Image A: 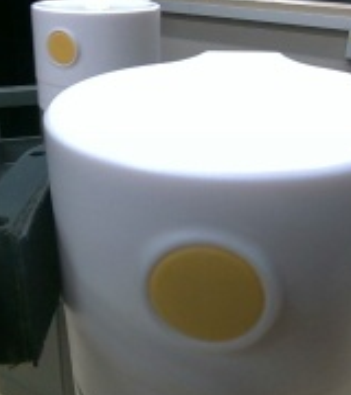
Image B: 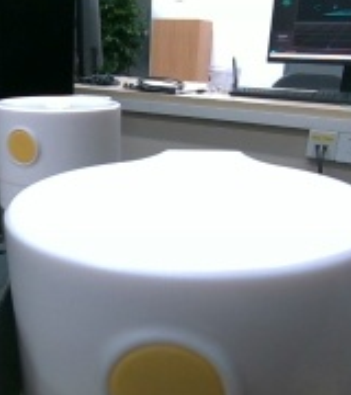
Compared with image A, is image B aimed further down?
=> No.
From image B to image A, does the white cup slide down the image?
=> No.
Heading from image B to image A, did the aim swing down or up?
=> Down.
